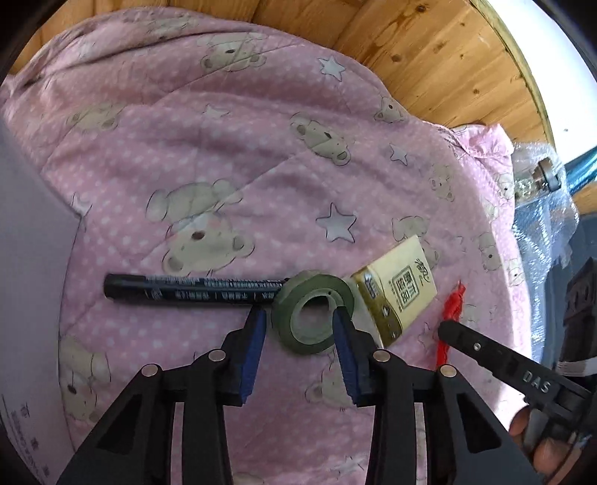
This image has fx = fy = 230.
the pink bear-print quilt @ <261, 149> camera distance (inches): 5.6
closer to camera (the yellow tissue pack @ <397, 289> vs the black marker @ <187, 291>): black marker
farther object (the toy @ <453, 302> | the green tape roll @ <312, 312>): toy
